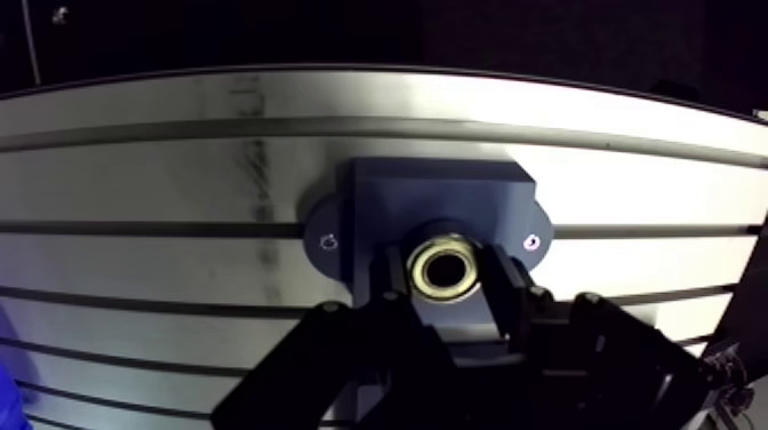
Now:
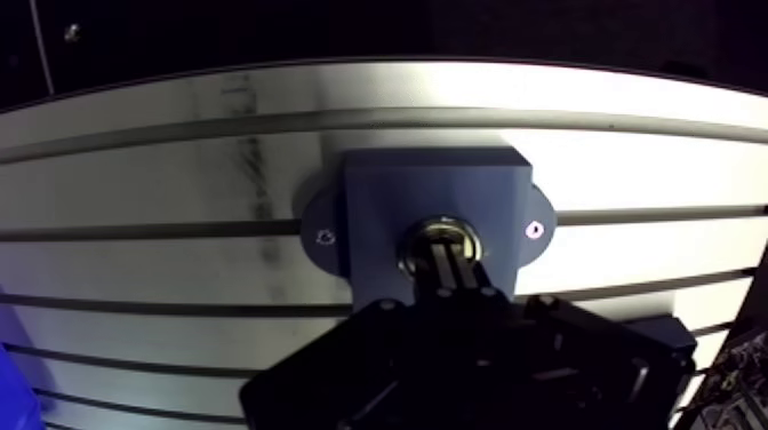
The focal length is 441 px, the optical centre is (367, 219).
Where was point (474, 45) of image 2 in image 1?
[484, 60]
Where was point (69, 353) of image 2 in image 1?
[54, 347]
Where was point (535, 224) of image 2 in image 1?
[532, 237]
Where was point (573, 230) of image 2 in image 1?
[567, 243]
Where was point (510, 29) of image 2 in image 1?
[520, 47]
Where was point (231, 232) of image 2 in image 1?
[230, 233]
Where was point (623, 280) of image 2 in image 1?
[609, 293]
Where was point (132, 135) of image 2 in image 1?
[133, 130]
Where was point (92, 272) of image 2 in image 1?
[83, 267]
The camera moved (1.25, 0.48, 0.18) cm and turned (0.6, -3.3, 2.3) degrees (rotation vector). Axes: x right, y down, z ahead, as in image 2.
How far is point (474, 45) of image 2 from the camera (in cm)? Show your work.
Same point in image 1: (484, 60)
Lens distortion: too large to triangulate
Depth by eye ≈ 17.0 cm
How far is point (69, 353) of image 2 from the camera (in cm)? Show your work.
Same point in image 1: (54, 347)
Lens distortion: too large to triangulate
Depth by eye ≈ 25.4 cm
